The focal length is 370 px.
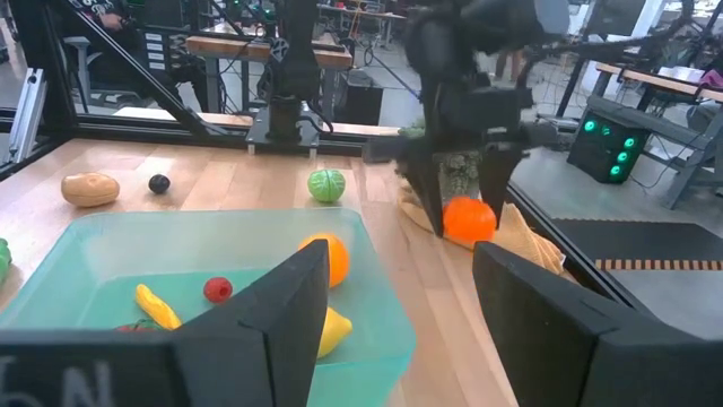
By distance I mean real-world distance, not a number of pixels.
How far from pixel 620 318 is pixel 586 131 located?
3.750 metres

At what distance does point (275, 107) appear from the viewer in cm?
61.6

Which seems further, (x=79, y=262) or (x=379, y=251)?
(x=379, y=251)

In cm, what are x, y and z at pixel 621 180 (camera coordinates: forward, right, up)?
(303.1, 219.3, 17.0)

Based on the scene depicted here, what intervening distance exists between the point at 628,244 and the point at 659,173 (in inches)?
62.81

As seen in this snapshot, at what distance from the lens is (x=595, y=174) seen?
3.100 m

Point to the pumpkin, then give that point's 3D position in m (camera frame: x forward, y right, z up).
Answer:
(468, 219), at (0.339, 0.100, -0.018)

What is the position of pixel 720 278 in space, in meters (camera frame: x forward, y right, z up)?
(2.028, 2.018, -0.439)

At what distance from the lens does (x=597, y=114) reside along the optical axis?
3109 mm

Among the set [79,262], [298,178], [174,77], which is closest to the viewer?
[79,262]

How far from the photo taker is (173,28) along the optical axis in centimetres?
178.2

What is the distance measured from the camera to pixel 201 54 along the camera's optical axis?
1.685 metres

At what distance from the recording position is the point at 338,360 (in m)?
0.297

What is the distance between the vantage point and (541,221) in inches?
20.35

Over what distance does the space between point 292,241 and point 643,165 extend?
4.036 m

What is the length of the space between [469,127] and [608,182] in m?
3.385

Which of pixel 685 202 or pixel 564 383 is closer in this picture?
pixel 564 383

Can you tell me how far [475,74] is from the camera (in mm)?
333

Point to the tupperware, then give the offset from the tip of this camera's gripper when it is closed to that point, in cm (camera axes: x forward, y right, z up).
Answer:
[68,254], offset (17.1, -23.8, -2.4)
